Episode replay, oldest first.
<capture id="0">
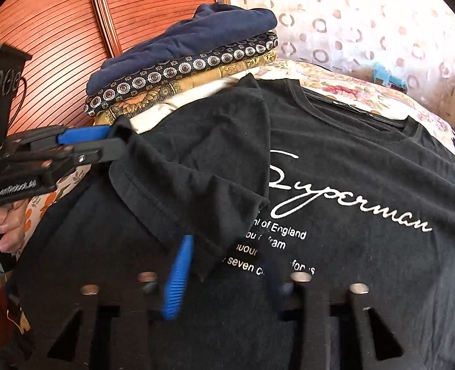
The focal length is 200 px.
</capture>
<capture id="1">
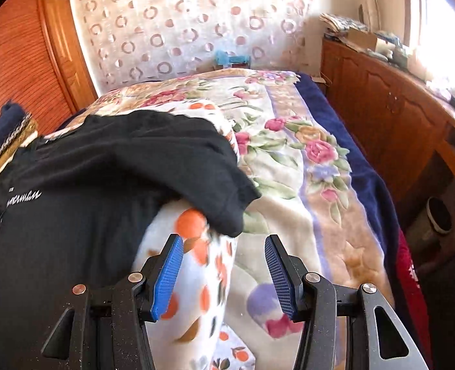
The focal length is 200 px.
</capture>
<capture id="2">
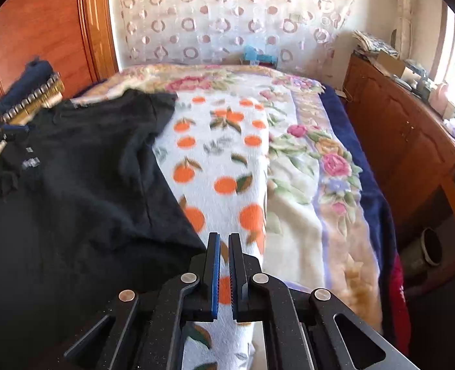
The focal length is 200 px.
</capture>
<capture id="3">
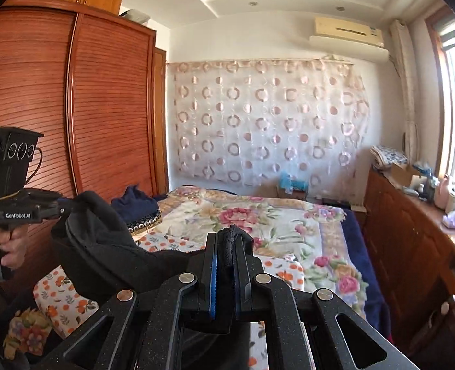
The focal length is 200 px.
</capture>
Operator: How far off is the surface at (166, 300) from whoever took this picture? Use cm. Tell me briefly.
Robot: Roughly 6.4 cm from the viewpoint.
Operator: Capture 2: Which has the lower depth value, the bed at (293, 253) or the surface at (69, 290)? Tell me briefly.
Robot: The surface at (69, 290) is in front.
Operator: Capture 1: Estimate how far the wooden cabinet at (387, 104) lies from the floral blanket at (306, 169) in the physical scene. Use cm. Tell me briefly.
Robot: It's about 80.9 cm.
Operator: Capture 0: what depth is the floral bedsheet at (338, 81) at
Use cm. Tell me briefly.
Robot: It's roughly 84.9 cm from the lens.
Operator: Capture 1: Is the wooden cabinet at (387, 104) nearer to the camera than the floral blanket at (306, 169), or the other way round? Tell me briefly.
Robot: Should be the floral blanket.
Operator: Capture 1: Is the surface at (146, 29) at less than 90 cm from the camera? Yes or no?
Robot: No
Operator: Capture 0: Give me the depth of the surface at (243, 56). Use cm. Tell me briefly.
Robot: 27.0 cm or so.
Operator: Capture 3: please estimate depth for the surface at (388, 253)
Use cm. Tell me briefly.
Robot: The camera is 105.0 cm from the surface at (388, 253).
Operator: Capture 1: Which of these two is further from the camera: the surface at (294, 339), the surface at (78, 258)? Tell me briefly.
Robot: It's the surface at (294, 339).
